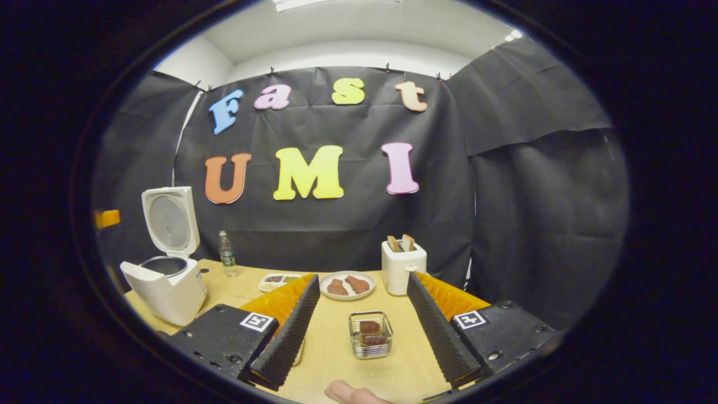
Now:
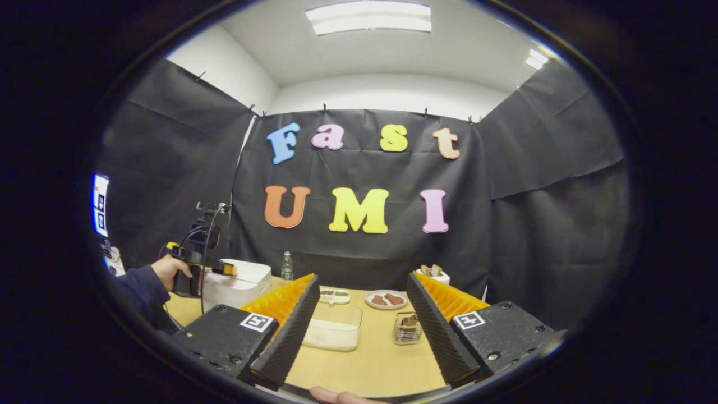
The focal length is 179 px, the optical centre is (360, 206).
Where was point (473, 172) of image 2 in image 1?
[444, 127]
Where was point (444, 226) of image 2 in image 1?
[413, 186]
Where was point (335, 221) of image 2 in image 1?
[280, 188]
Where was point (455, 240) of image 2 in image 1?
[428, 204]
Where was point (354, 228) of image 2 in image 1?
[303, 194]
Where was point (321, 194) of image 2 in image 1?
[263, 159]
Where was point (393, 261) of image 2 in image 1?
[354, 233]
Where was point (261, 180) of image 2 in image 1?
[202, 154]
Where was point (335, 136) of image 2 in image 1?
[280, 96]
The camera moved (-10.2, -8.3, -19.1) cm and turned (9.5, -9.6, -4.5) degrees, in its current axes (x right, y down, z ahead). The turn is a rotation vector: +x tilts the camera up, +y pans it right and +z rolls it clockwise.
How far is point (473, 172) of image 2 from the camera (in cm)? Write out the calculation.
In image 1: (444, 127)
Lens distortion: too large to triangulate
Estimated depth: about 108.5 cm
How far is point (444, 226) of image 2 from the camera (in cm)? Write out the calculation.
In image 1: (413, 186)
Lens distortion: too large to triangulate
Estimated depth: about 100.4 cm
